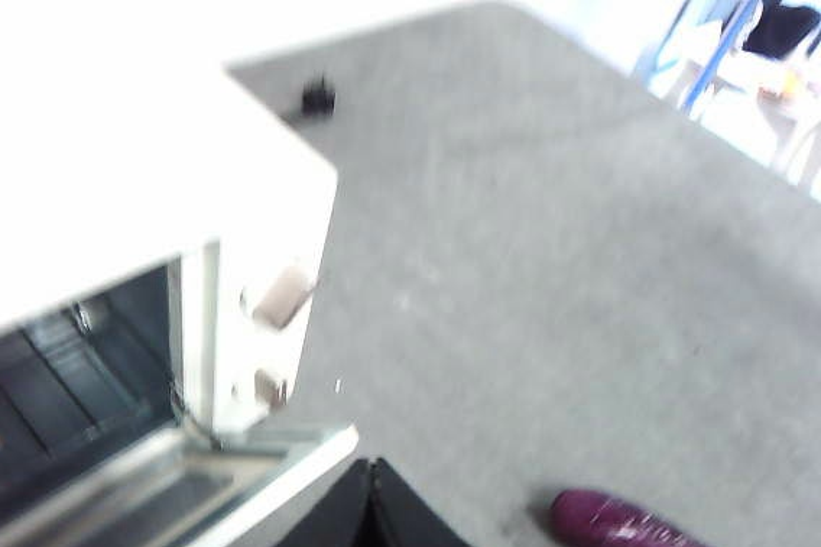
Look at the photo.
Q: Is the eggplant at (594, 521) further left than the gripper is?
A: no
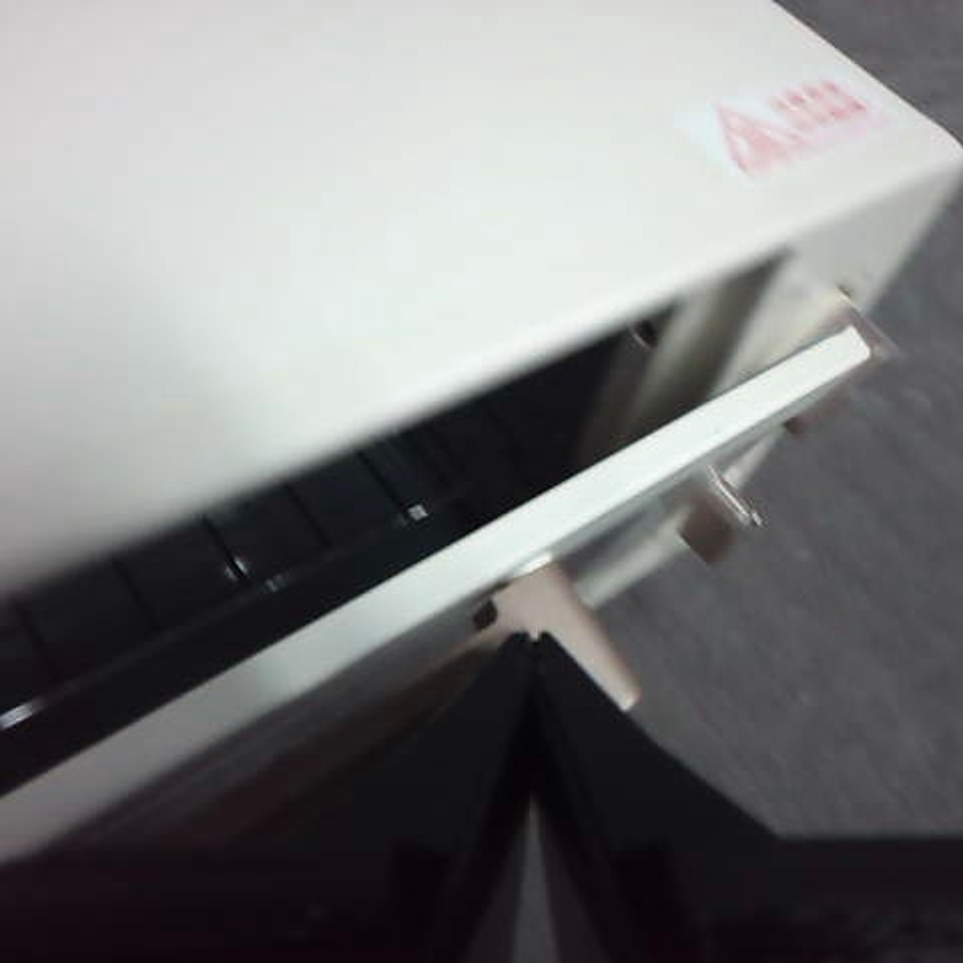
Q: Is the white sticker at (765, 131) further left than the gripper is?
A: no
